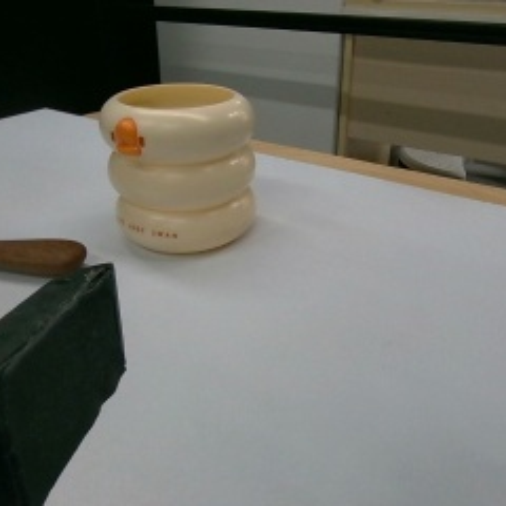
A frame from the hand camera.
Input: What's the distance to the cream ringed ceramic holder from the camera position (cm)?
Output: approximately 27.2 centimeters
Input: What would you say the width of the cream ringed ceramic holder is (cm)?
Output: approximately 9.6 centimeters
